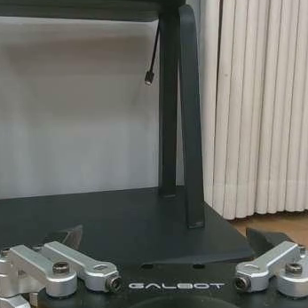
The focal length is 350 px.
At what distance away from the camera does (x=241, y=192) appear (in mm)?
968

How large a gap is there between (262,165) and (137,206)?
37.2 cm

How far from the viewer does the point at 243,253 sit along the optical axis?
687 millimetres

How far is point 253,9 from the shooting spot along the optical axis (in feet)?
2.85

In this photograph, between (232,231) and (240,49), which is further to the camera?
(240,49)

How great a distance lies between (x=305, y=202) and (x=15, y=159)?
0.84 meters

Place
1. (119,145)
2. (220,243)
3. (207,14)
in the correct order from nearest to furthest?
(220,243), (207,14), (119,145)

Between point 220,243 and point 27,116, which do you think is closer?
point 220,243

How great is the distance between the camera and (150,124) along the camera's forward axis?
3.379 feet

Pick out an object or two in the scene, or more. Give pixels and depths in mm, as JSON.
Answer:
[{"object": "black stand", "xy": [54, 222], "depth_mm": 801}]

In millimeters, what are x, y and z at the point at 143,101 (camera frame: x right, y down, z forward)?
(-31, -152, 1009)

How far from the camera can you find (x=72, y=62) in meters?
0.94

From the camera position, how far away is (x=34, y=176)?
98.3 cm

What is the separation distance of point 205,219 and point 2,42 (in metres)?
0.68

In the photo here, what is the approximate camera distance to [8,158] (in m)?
0.96

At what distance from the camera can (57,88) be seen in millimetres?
945

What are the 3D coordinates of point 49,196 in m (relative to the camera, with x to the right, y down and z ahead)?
(-0.288, 0.118, 0.959)

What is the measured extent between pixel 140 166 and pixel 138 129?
0.11 metres
